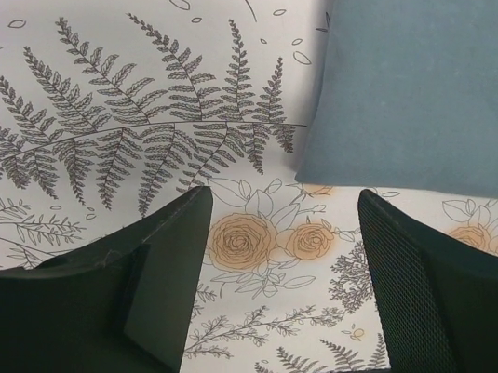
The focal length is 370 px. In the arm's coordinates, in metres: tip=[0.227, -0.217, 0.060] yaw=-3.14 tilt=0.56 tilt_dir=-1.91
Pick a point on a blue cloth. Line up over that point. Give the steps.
Blue cloth: pixel (456, 86)
Spot straight below the gripper: (264, 157)
Error right in the picture ≈ 0.092 m
Error up in the picture ≈ 0.038 m
Picture right, in the arm's axes = (cos(yaw), sin(yaw)) = (cos(-3.14), sin(-3.14)) = (-1.000, -0.002)
Picture up, in the arm's axes = (-sin(yaw), cos(yaw)) = (0.002, -1.000)
Move = error right * picture right + error up * picture up = 0.092 * (-1.000, -0.002) + 0.038 * (0.002, -1.000) = (-0.092, -0.038) m
Goal = tip + move = (0.227, -0.217) + (-0.092, -0.038) = (0.135, -0.255) m
Distance to move = sqrt((-0.092)^2 + (-0.038)^2) = 0.100 m
Lined up to begin with (within 0.02 m)? 0.100 >= 0.02, so no
